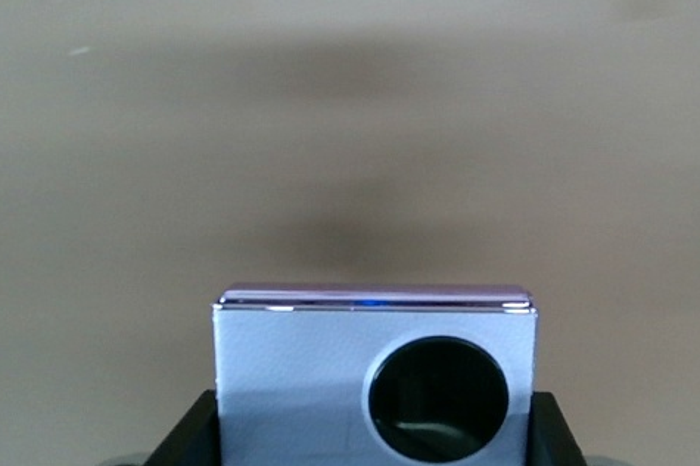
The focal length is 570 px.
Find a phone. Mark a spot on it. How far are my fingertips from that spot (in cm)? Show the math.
Where the fingertips would meet: at (378, 411), depth ≈ 16.4 cm
Phone: at (375, 403), depth ≈ 13.0 cm
Ahead = object depth − fingertip depth = 13.0 − 16.4 = -3.4 cm
Right of the fingertips ≈ 0.1 cm
Down from the fingertips ≈ -1.5 cm
Straight-line distance = √(ahead² + right² + down²) = √((-3.4)² + 0.1² + (-1.5)²) = 3.7 cm
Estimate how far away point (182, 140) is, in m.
0.29
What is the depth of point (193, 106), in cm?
28.5
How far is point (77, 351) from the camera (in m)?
0.33
